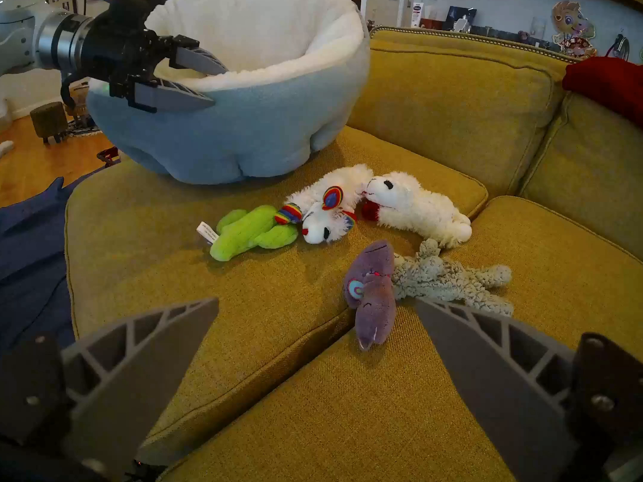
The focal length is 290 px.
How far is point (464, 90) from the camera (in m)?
0.594
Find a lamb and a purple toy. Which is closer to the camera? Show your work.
Lamb: at (398, 202), depth ≈ 39.0 cm
Purple toy: at (369, 292), depth ≈ 27.9 cm
Compare the depths: 27.9 < 39.0
Closer: purple toy
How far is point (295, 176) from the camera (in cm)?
50.8
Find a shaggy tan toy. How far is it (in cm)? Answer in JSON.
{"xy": [424, 276], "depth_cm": 29.6}
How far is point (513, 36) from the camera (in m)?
1.543
